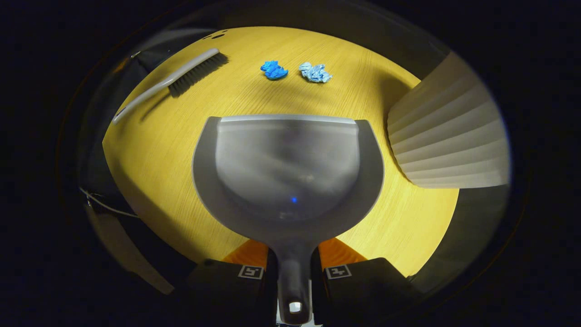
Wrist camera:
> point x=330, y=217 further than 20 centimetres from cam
No
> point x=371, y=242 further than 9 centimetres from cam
Yes
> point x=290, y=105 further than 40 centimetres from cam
No
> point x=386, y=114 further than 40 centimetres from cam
No
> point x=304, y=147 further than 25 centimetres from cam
No
